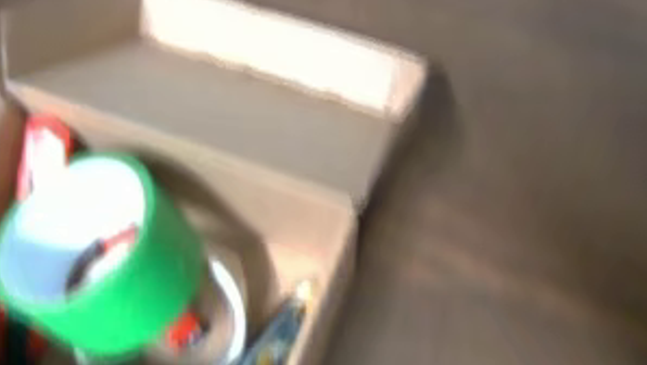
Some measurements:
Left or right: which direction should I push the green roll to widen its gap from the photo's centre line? left
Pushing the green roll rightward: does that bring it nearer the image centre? yes
